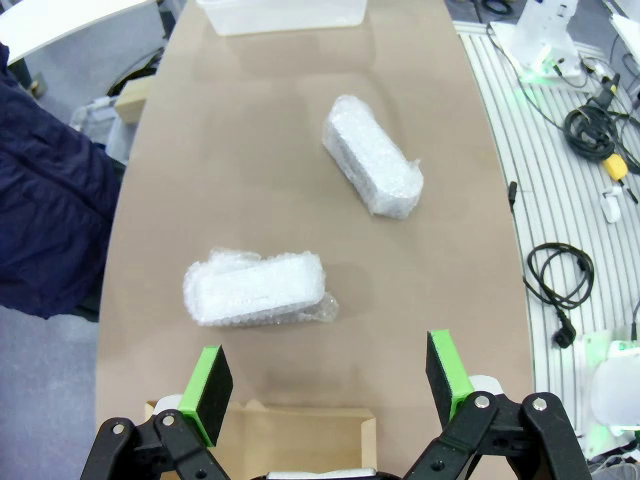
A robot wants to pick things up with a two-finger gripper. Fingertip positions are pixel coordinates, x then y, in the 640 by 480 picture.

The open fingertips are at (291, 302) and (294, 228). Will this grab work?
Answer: No

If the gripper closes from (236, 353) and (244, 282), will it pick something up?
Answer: No

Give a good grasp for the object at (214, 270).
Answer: [[254, 329], [257, 258]]

